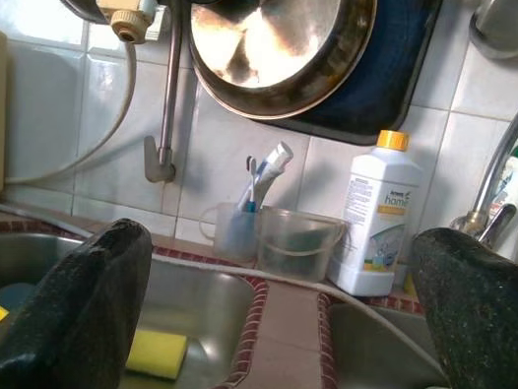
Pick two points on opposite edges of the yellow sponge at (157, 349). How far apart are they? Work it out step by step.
True span ≈ 6.2 cm
Opposite edges: (152, 374), (161, 333)
Span in the image = √((161 − 152)² + (374 − 333)²) = 42 px
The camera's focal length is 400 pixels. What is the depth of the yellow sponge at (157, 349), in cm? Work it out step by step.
Distance from the camera = focal length × true span ÷ span in the image = 400 × 6.2 ÷ 42 = 59.0 cm
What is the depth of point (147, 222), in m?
0.687
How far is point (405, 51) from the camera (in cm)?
53.8
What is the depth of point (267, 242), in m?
0.553
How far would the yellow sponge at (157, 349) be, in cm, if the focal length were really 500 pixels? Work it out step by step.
Distance from the camera = focal length × true span ÷ span in the image = 500 × 6.2 ÷ 42 = 73.8 cm
